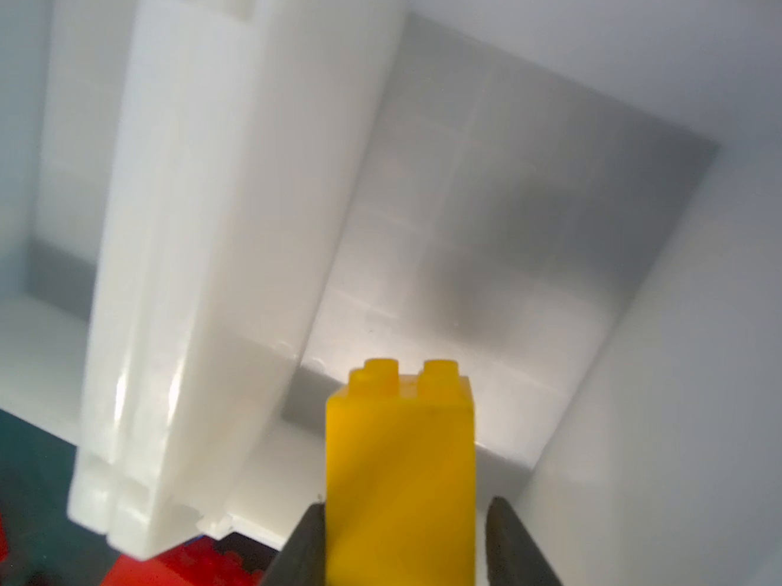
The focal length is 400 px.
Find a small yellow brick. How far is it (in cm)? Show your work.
Pixel: (398, 421)
Edges: (326, 480), (475, 480)
Size in the image = 475 - 326 = 149 px
True size ~ 3.1 cm
Distance from the camera = focal length * true size / size in the image = 400 * 3.1 / 149 = 8.3 cm
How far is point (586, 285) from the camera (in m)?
0.133
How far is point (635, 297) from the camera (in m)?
0.131
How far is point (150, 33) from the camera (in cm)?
6.1
